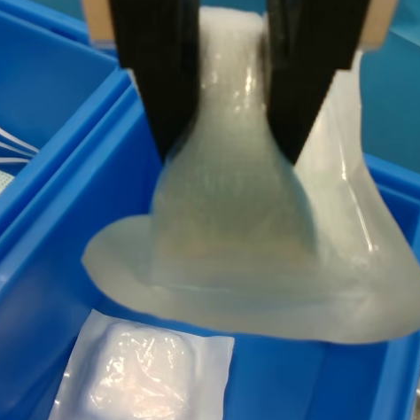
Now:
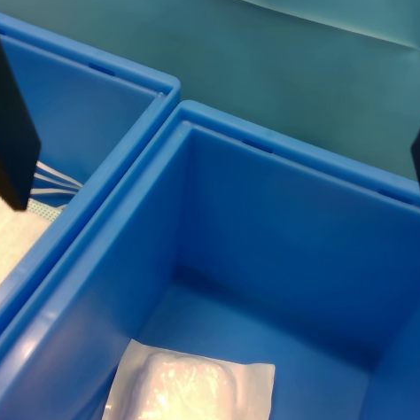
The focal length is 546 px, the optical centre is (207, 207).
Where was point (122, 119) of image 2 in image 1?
[85, 86]
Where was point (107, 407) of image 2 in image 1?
[66, 375]
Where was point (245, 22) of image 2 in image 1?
out of view
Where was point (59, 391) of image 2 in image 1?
[13, 356]
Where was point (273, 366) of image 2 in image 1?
[233, 338]
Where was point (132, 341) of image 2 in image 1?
[93, 311]
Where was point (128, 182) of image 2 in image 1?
[86, 149]
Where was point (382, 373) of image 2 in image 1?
[337, 345]
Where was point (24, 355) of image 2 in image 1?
out of view
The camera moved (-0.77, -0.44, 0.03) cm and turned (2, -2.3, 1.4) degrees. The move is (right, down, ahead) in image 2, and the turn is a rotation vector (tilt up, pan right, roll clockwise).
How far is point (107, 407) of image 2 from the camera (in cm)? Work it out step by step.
In image 1: (66, 375)
Lens distortion: small
Corrected for the turn = (66, 375) rotated by (-2, 2.3, -1.4) degrees = (92, 398)
Shift in x = 92 - 107 = -15 px
Pixels from centre = 92 - 207 = -115 px
Depth = (focal length * move right - pixels from centre * move ahead) / shift = (546 * (-0.77) - (-115) * 0.03) / (-15) = (-420.42 - (-3.45)) / (-15) = -416.97 / (-15) = 27.8 cm
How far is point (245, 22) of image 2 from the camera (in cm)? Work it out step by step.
In image 1: out of view, so can't triangulate
Depth ≈ 39.6 cm
